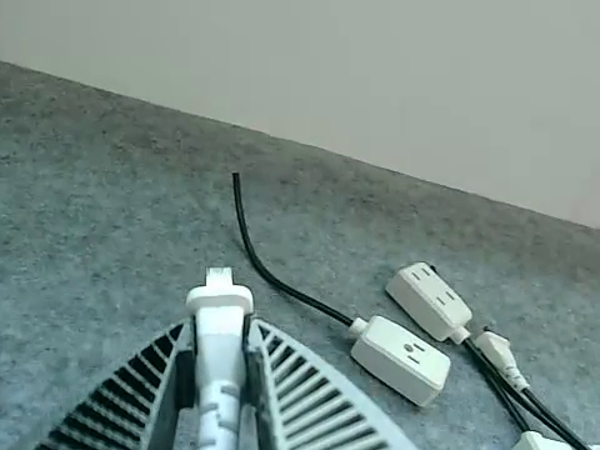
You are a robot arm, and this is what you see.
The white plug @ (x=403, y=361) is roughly 33 millimeters across.
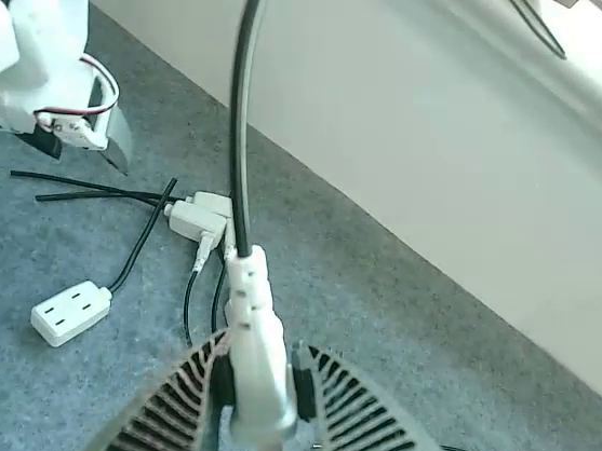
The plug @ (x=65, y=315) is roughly 34 millimeters across.
